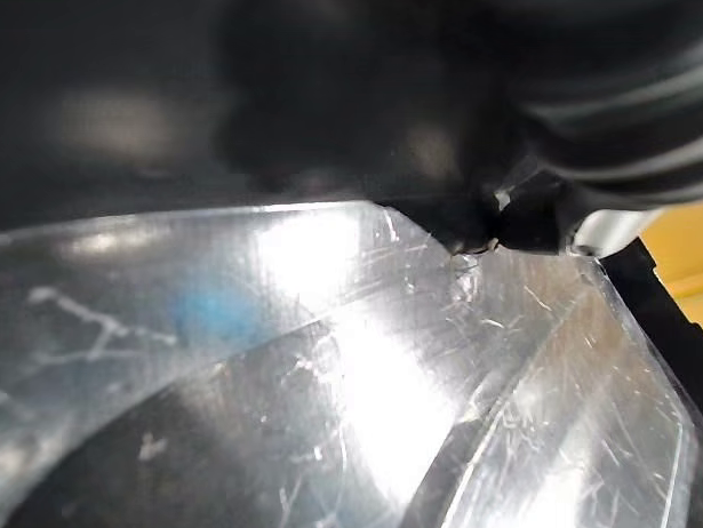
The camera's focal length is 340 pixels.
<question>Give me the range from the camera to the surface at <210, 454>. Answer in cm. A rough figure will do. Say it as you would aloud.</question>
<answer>Five centimetres.</answer>
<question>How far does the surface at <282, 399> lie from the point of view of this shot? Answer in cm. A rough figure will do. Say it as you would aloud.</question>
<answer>Six centimetres.</answer>
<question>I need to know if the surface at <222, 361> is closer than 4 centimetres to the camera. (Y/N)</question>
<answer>N.</answer>
